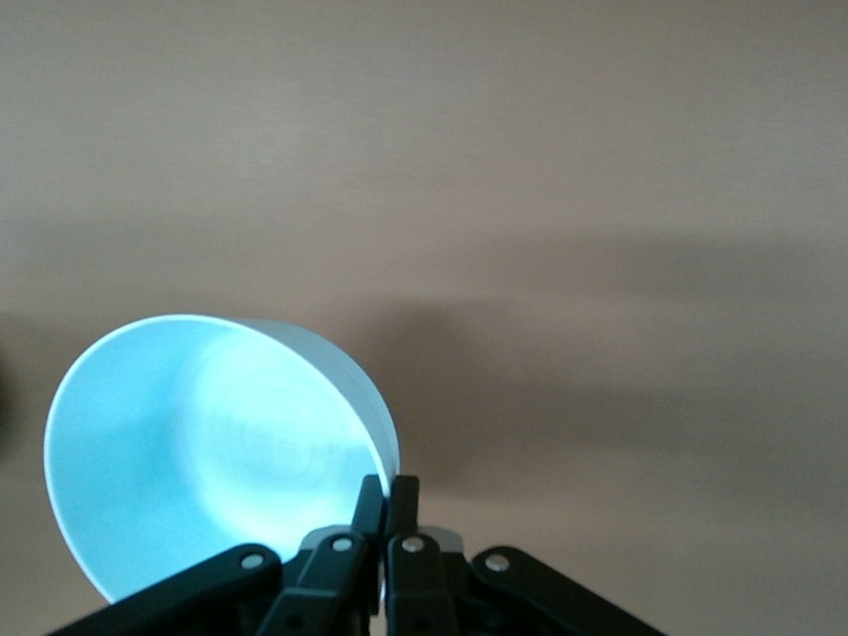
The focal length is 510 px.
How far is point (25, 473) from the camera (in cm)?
34.3
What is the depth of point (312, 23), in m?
0.255
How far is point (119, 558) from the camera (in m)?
0.167
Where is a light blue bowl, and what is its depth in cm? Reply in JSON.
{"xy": [204, 436], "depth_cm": 19.3}
